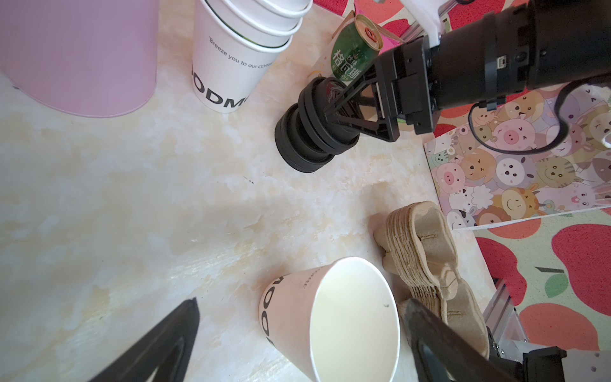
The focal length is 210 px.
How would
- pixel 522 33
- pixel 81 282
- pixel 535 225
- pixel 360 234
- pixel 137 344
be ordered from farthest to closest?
pixel 535 225
pixel 360 234
pixel 81 282
pixel 522 33
pixel 137 344

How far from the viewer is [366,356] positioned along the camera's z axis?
0.174 metres

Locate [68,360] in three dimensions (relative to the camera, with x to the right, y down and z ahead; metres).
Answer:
(-0.159, 0.112, 0.146)

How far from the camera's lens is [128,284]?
0.174 meters

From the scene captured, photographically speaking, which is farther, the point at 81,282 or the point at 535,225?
the point at 535,225

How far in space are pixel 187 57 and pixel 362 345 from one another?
13.49 inches

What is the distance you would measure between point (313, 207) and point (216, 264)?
0.142m

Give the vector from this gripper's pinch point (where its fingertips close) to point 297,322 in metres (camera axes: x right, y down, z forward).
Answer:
(-0.002, 0.036, 0.052)

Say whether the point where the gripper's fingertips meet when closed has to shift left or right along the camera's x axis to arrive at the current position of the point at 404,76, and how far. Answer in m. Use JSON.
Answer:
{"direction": "right", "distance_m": 0.082}

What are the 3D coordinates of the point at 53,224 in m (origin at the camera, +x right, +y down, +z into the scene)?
(-0.186, 0.027, 0.160)

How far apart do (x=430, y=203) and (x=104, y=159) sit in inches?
15.62

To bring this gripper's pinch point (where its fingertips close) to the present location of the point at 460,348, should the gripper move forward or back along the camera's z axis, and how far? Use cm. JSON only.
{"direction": "back", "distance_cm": 2.9}

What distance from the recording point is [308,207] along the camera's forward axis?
0.297 meters

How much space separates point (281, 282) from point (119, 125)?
208mm

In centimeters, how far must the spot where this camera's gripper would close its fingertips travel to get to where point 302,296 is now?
6.2

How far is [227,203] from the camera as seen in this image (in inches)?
9.32

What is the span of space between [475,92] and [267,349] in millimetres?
281

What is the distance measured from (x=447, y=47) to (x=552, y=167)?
1.284 feet

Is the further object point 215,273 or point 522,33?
point 215,273

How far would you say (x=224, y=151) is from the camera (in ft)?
0.829

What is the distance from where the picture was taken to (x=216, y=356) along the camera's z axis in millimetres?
192

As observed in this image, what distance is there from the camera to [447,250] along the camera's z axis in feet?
1.062

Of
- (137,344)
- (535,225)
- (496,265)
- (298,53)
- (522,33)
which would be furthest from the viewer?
(496,265)

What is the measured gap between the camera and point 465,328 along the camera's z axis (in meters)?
0.308

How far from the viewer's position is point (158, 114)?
0.224 metres

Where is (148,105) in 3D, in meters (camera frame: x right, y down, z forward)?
(-0.157, -0.078, 0.221)

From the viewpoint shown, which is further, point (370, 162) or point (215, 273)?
point (370, 162)
